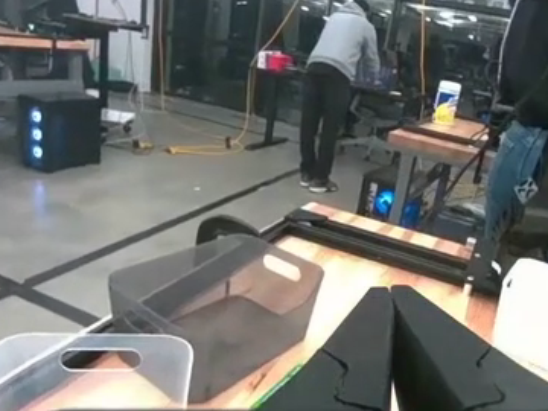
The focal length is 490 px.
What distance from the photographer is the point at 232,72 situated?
16.074ft

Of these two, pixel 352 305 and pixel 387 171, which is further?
pixel 387 171

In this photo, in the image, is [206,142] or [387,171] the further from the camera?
[206,142]

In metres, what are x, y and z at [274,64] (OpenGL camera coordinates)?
(0.020, 1.073, -3.814)

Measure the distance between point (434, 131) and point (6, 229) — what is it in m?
2.070

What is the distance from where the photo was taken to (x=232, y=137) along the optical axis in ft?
14.825

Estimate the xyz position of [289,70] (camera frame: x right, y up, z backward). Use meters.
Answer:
(0.133, 1.016, -3.761)

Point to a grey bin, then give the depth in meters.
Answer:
[224,306], 0.608 meters

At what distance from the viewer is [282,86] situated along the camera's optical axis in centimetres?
397.6

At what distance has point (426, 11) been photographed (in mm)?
4028

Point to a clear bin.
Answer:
(58, 381)

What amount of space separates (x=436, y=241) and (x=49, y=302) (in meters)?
1.657

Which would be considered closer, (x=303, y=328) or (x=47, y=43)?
(x=303, y=328)

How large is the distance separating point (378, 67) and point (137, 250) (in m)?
2.035

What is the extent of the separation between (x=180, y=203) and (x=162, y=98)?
2.367 metres

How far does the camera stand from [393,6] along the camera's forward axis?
4.143 meters

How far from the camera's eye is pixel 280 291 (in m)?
0.605

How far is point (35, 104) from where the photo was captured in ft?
10.565

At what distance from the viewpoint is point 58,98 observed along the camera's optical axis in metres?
3.290

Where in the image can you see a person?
[338,70]
